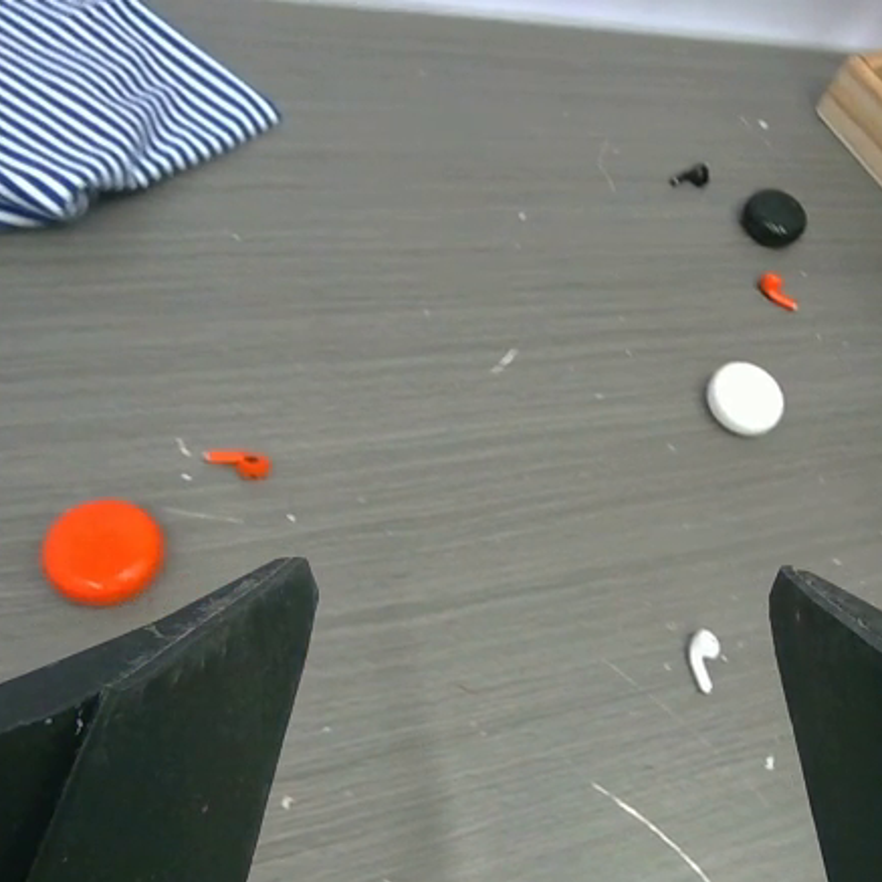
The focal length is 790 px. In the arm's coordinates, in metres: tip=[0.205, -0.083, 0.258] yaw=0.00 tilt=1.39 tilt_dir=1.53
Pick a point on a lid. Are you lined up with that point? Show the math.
Lid: at (103, 545)
Spot straight below the gripper: (402, 775)
Offset right in the image: about -0.143 m
Offset up in the image: about 0.087 m
Image right, in the arm's axes = (cos(yaw), sin(yaw)) = (cos(0.00), sin(0.00)) = (1.000, 0.000)
Image up, in the arm's axes = (-sin(yaw), cos(yaw)) = (0.000, 1.000)
Move = offset right * image right + offset up * image up = -0.143 * (1.000, 0.000) + 0.087 * (0.000, 1.000) = (-0.143, 0.087) m
New position = tip + move = (0.205, -0.083) + (-0.143, 0.087) = (0.062, 0.004) m
Length of the move = sqrt((-0.143)^2 + 0.087^2) = 0.167 m
Lined up (within 0.02 m)? 0.167 >= 0.02, so no
